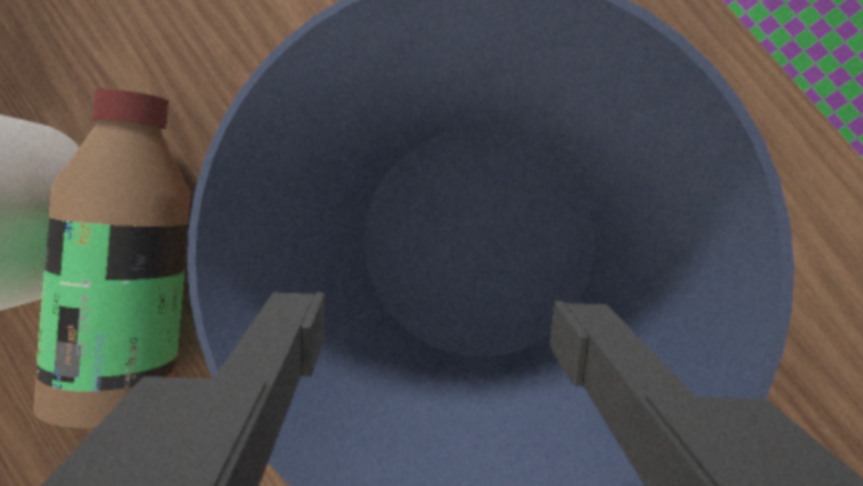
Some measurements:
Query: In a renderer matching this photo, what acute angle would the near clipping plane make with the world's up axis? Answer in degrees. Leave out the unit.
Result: 81
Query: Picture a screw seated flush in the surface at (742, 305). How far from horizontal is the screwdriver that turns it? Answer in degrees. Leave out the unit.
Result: 22
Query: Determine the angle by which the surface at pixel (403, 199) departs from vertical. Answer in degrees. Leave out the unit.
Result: 90
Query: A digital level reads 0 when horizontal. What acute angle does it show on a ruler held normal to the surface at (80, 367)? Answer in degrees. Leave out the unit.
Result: 74
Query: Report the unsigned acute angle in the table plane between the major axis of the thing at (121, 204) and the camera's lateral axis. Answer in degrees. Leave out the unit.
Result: 85
